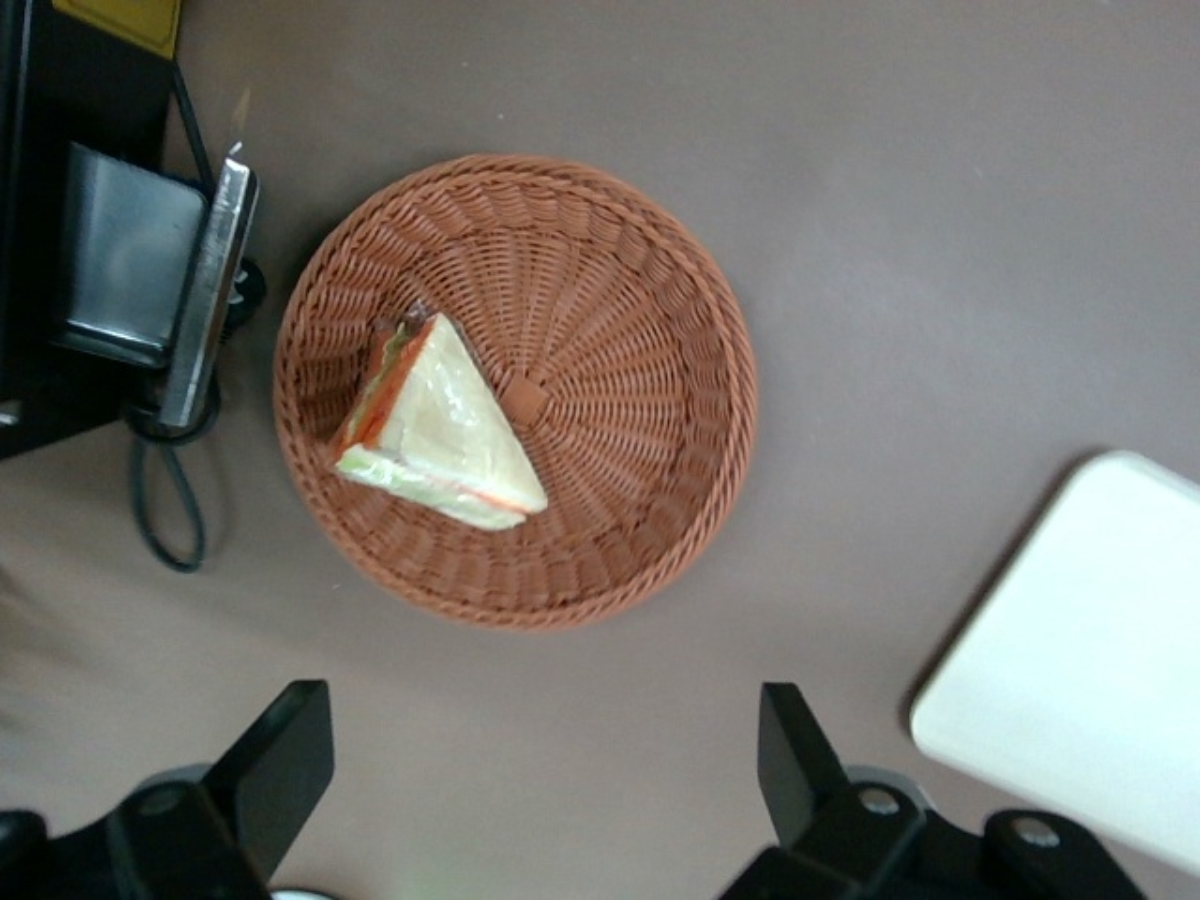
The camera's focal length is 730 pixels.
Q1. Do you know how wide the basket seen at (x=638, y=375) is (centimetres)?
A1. Around 29.1 cm across.

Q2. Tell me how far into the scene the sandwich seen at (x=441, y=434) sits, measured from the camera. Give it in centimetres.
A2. The camera is 40.5 cm from the sandwich seen at (x=441, y=434).

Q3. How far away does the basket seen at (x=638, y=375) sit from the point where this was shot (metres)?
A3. That's 0.473 m.

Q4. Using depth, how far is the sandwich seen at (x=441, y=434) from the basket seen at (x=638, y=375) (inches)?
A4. Estimated: 5.4 in.

